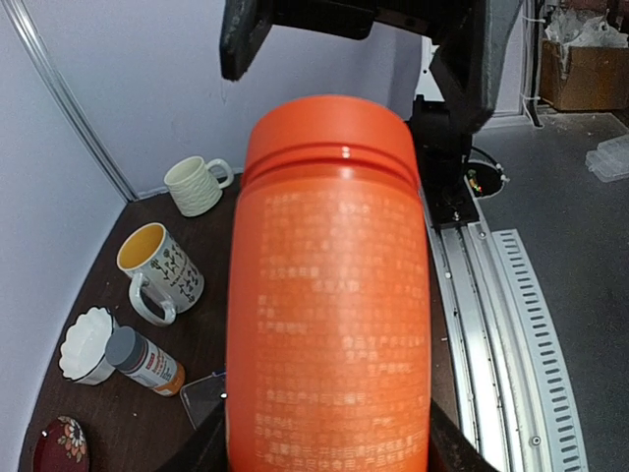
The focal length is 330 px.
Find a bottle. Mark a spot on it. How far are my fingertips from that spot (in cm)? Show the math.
Where the fingertips would meet: pixel (327, 417), depth ≈ 9.3 cm
Bottle: pixel (328, 320), depth ≈ 6.1 cm
Ahead = object depth - fingertip depth = 6.1 - 9.3 = -3.2 cm
Right of the fingertips ≈ 0.0 cm
Down from the fingertips ≈ -3.9 cm
Straight-line distance = sqrt(ahead^2 + right^2 + down^2) = sqrt((-3.2)^2 + 0.0^2 + (-3.9)^2) = 5.0 cm
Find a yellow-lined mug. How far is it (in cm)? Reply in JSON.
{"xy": [160, 270], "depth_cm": 40.6}
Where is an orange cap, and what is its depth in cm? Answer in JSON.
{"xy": [337, 123], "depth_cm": 7.3}
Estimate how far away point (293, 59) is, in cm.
56.8
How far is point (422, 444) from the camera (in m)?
0.064
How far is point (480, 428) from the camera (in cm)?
27.1
